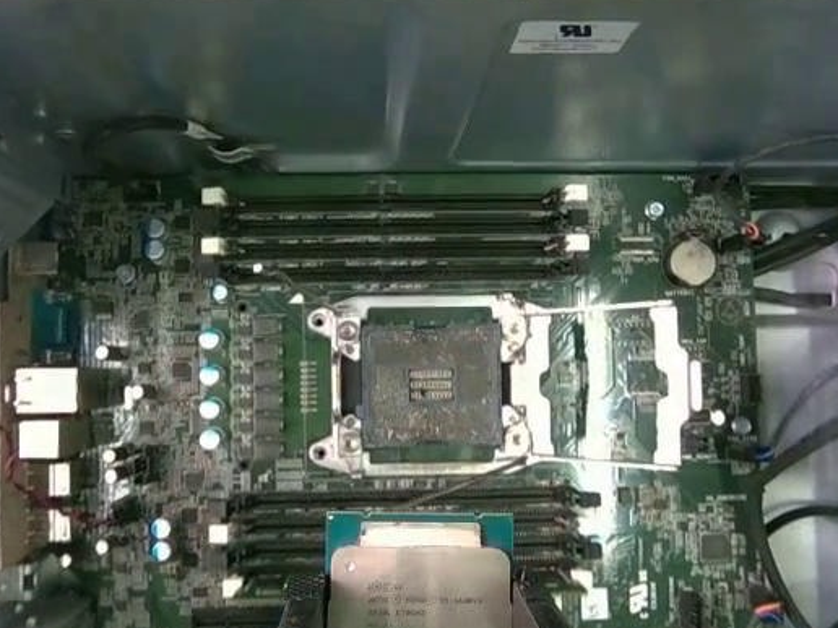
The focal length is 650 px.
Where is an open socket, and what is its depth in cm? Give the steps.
Position in the image: (427, 382)
Edges: (332, 386), (703, 381)
Size in pixels = sqrt((703 - 332)^2 + (386 - 381)^2) = 371 px
Physical size ≈ 14.0 cm
Depth = focal length * physical size / size in pixels = 650 * 14.0 / 371 = 24.5 cm
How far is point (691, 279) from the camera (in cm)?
27.3
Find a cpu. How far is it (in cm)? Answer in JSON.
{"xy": [410, 627], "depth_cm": 15.1}
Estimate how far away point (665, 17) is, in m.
0.16
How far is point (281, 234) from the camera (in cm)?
27.2
